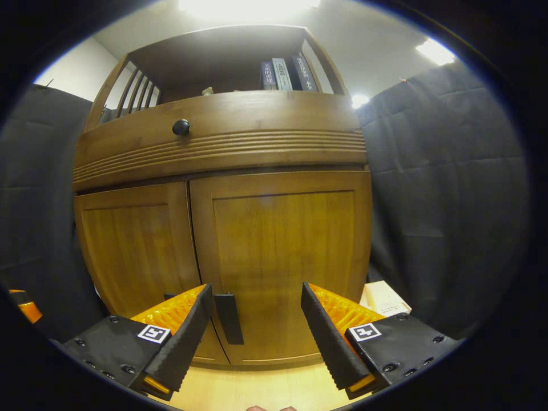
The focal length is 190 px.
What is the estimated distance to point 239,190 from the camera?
0.753 ft

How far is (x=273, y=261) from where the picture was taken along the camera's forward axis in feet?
0.800

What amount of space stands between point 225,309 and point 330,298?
0.192 m

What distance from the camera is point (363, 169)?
257mm

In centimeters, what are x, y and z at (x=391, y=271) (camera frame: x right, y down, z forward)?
(66.9, 40.7, 80.7)

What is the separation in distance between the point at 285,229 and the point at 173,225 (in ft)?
0.504

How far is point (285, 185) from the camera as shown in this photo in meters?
0.237

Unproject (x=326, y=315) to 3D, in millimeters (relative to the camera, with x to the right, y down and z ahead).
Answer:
(35, 78, 92)

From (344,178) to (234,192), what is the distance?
0.156m

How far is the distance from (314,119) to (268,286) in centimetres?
29.0

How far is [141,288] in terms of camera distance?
22.3 centimetres

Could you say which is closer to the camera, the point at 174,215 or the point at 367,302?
the point at 174,215

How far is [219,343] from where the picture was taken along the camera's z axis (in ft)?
0.810

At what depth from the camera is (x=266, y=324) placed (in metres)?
0.255

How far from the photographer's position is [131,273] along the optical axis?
219mm

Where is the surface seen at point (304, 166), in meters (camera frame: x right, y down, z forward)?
(0.043, -0.061, 0.245)

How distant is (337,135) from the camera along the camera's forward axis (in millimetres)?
244

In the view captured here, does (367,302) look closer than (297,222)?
No

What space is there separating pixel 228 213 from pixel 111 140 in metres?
0.255

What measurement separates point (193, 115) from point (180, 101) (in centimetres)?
4.4
